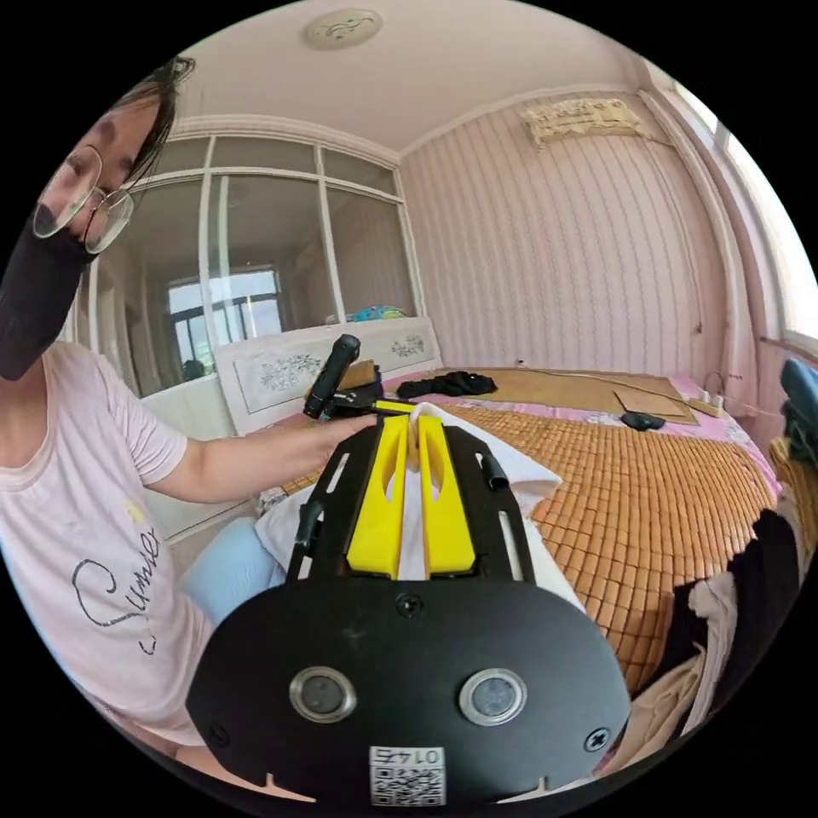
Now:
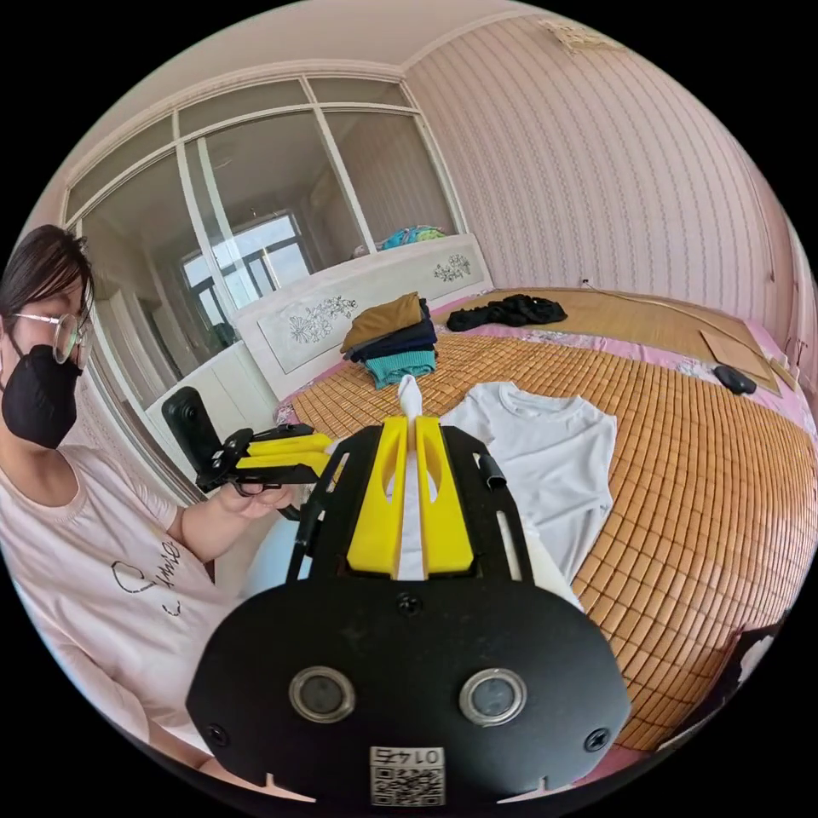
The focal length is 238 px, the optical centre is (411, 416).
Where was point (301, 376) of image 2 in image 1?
[263, 418]
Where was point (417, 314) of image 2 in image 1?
[371, 377]
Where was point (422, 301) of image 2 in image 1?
[376, 367]
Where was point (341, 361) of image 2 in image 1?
[300, 412]
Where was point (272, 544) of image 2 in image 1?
[223, 542]
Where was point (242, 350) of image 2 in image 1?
[214, 383]
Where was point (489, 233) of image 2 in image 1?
[443, 317]
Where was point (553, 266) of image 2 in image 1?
[494, 348]
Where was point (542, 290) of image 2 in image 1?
[481, 369]
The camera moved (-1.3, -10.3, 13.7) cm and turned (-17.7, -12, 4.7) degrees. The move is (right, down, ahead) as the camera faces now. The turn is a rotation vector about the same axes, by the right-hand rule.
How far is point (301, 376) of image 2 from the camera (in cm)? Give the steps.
Same point in image 1: (263, 418)
Lens distortion: too large to triangulate
Depth by eye ≈ 113.6 cm
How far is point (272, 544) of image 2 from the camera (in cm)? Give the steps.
Same point in image 1: (223, 542)
Lens distortion: too large to triangulate
Depth by eye ≈ 42.6 cm
